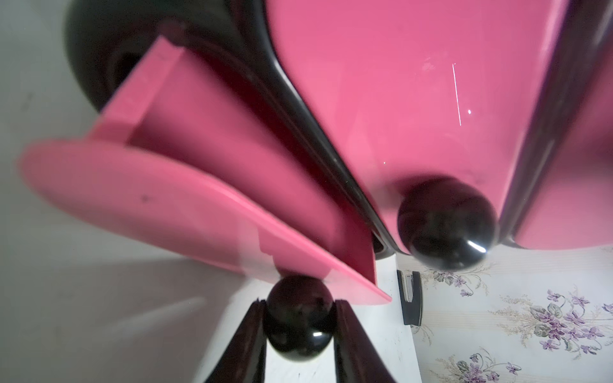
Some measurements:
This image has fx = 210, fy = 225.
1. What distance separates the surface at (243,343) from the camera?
68 millimeters
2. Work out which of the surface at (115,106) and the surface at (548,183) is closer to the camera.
The surface at (115,106)
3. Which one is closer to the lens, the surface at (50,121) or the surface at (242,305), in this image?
The surface at (50,121)
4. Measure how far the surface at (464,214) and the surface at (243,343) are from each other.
79 millimeters
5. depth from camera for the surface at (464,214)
66 millimeters
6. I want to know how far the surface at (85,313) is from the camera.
62 millimeters
